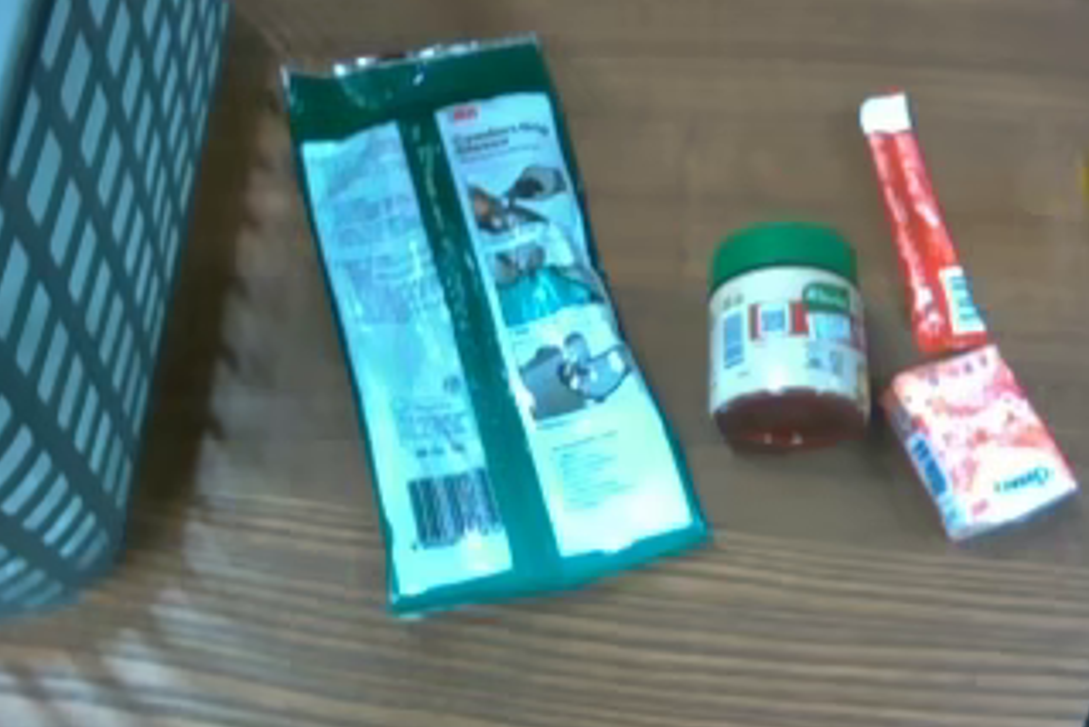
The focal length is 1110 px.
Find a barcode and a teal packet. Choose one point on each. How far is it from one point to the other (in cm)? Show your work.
Barcode: pixel (452, 500), depth ≈ 47.5 cm
Teal packet: pixel (534, 496), depth ≈ 47.7 cm
Difference in the image plane ≈ 3.5 cm
Depth difference = 47.7 − 47.5 = 0.2 cm
Total distance = √(difference in the image plane² + depth difference²) = √(3.5² + 0.2²) = 3.5 cm
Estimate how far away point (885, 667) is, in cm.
46.4
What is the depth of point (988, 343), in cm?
53.3
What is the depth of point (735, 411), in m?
0.47
